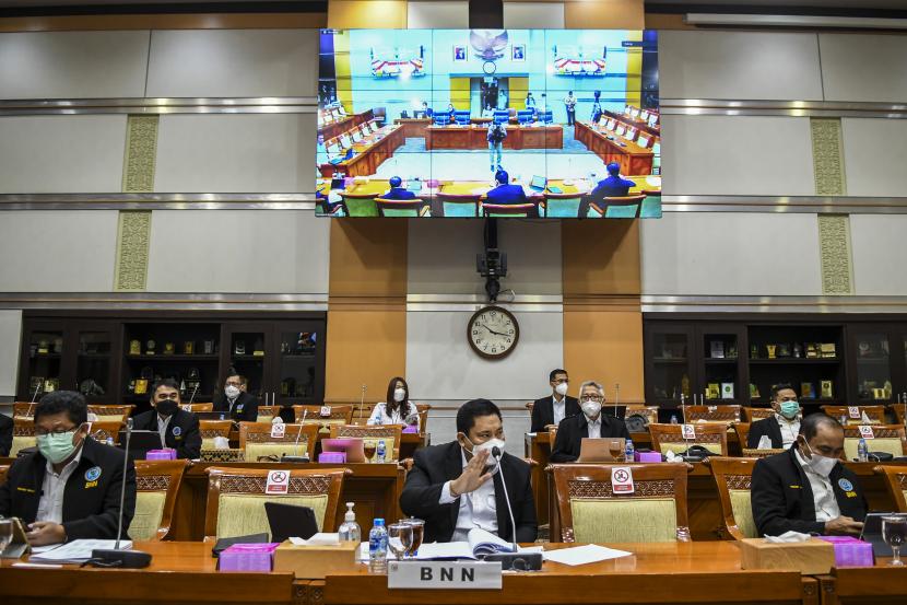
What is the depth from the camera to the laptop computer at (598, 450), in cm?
412.5
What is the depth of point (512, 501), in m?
1.835
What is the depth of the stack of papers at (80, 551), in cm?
209.2
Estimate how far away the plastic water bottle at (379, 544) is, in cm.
200.4
